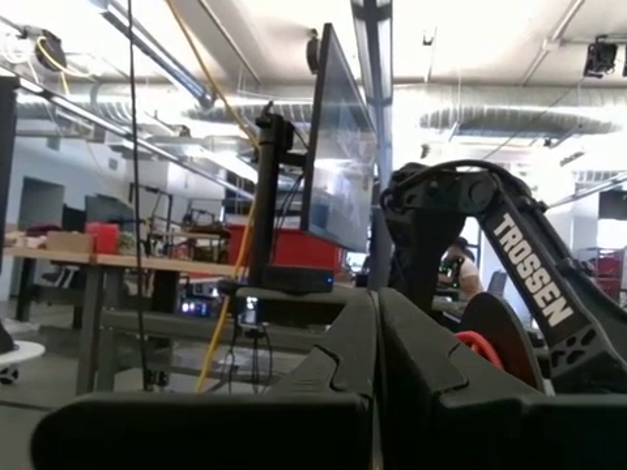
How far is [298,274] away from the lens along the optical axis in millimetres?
883

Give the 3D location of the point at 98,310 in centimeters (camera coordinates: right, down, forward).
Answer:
(-117.6, 41.3, 237.8)

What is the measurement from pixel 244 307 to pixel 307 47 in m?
3.71

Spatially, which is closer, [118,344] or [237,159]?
[118,344]

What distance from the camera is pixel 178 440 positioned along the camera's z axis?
1.35 inches

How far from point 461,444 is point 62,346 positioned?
3500mm

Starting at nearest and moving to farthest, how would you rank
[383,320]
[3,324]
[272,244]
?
1. [383,320]
2. [272,244]
3. [3,324]

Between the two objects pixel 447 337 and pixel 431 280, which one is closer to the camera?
pixel 447 337

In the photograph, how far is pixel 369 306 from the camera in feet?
0.30

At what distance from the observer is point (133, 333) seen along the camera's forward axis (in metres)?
2.39

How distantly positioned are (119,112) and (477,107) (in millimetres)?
3833

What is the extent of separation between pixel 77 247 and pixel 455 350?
2.70 metres

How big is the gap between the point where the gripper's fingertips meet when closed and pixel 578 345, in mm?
219

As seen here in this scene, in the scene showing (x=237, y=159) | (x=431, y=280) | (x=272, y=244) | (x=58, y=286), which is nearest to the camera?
(x=431, y=280)

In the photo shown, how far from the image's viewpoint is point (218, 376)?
225.8 cm

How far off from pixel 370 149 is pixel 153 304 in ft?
6.76

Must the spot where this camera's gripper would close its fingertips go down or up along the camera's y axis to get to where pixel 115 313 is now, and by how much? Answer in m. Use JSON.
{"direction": "down", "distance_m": 0.407}

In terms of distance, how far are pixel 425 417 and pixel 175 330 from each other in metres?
2.44

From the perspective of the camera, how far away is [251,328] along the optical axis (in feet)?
3.05

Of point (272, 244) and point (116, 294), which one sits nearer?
point (272, 244)

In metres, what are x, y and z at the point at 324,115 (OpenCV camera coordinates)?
(0.024, -0.245, 0.870)

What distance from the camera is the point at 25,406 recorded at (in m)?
2.73

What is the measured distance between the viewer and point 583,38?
11.060ft

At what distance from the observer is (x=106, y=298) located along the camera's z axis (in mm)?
2406

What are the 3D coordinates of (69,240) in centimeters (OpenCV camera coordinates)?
(-136.7, 3.3, 244.8)

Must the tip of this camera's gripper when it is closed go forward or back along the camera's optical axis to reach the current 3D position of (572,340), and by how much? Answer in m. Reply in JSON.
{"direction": "forward", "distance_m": 0.156}

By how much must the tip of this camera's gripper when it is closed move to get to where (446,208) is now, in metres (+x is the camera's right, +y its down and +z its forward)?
(0.103, -0.044, 0.265)
